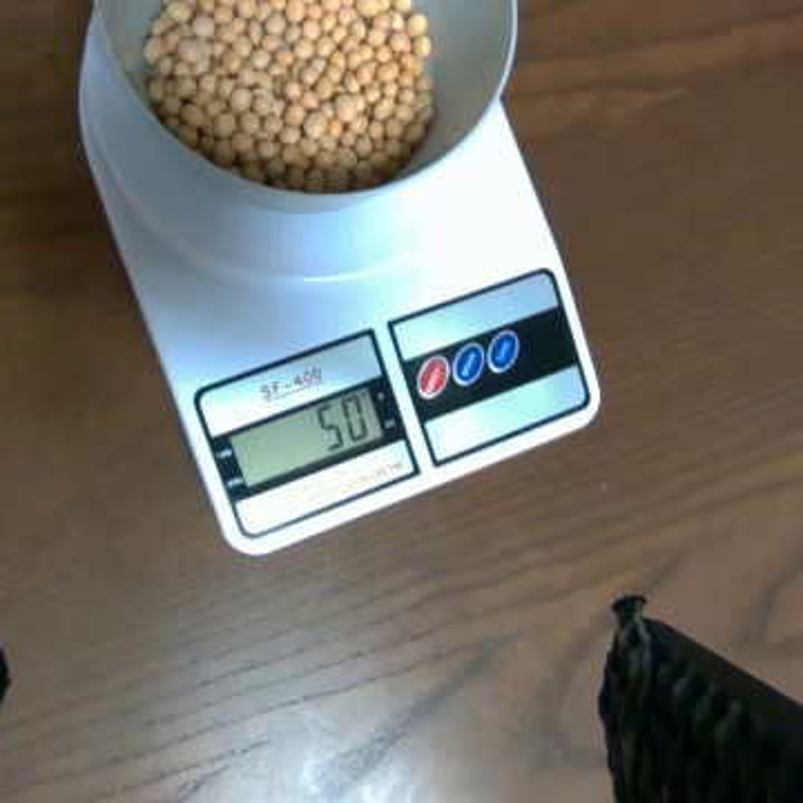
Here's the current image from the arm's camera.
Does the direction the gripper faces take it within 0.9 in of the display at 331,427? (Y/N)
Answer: N.
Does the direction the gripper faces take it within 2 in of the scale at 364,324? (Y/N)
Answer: Y.
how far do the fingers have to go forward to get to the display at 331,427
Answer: Approx. 15.6 cm.
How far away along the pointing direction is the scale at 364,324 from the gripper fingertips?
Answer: Approx. 17.3 cm.
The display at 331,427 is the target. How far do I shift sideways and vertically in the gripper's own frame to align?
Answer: Right by 0.8 cm, then down by 4.9 cm.
